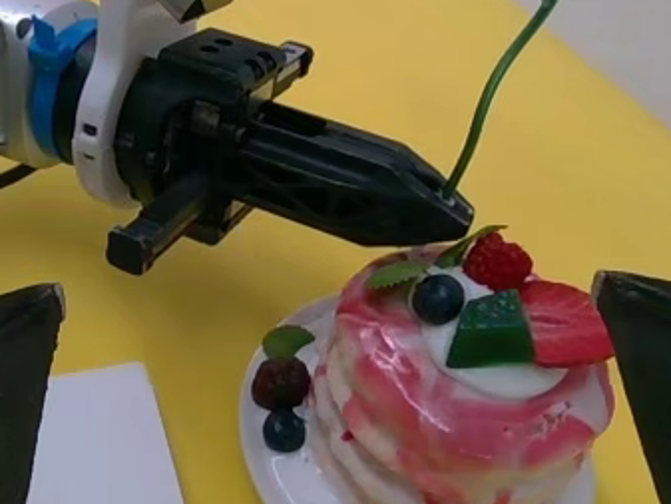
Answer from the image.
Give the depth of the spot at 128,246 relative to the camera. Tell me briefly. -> 20.4 cm from the camera.
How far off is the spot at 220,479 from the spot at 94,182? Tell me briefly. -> The distance is about 10.8 cm.
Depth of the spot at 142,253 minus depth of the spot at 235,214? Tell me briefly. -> -5.2 cm.
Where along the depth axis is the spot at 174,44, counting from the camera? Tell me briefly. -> Roughly 23.8 cm.
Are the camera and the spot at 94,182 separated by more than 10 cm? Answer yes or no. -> yes
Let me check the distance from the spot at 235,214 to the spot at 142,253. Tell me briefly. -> Estimated: 5.7 cm.
